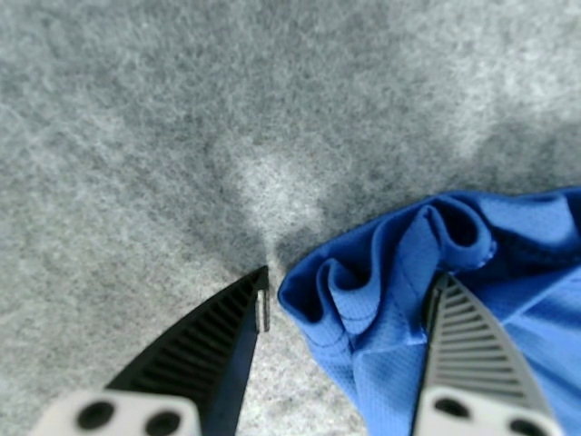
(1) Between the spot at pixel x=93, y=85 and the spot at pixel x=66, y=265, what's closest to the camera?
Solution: The spot at pixel x=93, y=85.
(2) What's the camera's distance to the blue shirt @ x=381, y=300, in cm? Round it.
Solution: 12 cm.
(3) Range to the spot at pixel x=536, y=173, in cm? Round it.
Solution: 12 cm.
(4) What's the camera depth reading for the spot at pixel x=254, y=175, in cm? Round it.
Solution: 12 cm.
